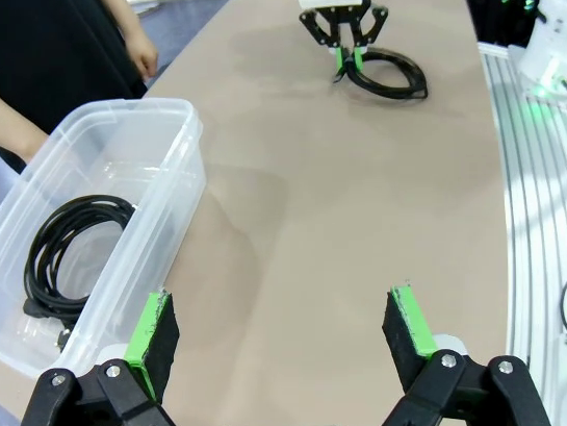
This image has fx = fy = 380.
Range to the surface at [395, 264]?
roughly 0.391 m
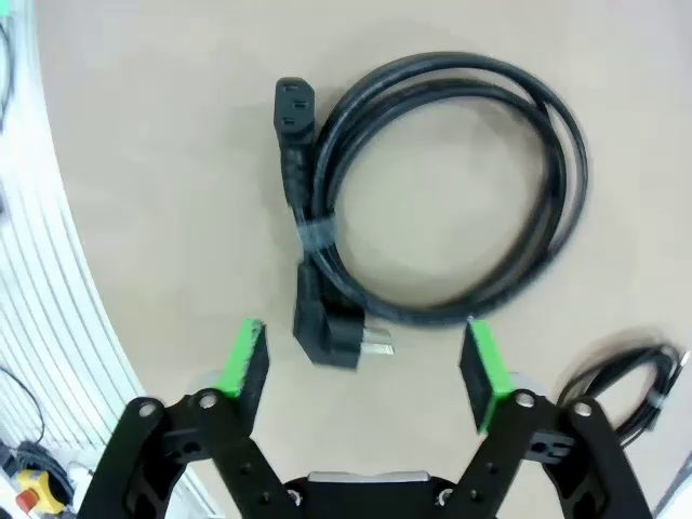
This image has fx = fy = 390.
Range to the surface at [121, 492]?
roughly 0.067 m
